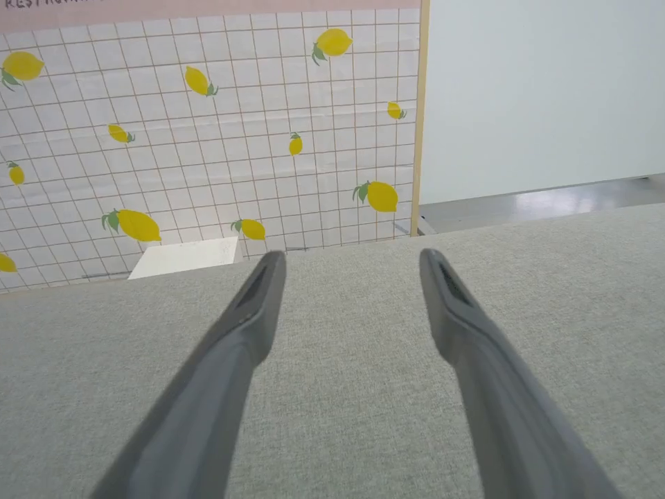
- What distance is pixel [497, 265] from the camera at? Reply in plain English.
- It's roughly 30.4 cm from the lens.
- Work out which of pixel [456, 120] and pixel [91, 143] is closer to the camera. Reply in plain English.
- Closer: pixel [91, 143]
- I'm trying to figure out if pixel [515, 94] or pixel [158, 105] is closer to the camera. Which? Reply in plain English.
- Pixel [158, 105], by the look of it.
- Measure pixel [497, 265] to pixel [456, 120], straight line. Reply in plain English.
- The distance is about 82.3 cm.
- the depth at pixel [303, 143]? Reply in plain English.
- About 77.2 cm from the camera.
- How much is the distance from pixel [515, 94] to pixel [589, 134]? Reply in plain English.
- Around 34.8 cm, point to point.
